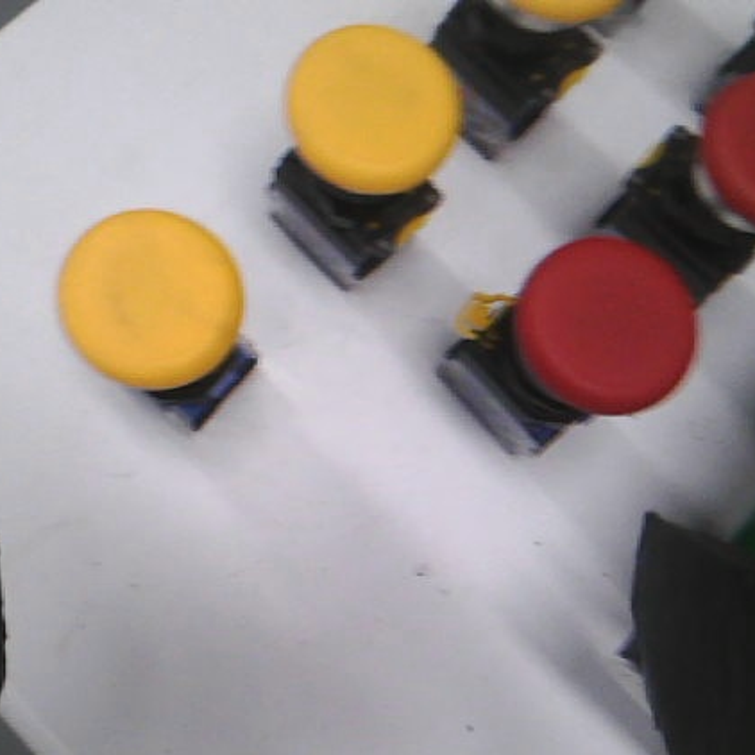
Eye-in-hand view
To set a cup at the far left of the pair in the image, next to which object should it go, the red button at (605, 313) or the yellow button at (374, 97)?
the yellow button
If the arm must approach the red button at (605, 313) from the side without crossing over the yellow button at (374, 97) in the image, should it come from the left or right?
right
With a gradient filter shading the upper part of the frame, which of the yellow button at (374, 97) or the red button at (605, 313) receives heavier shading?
the yellow button
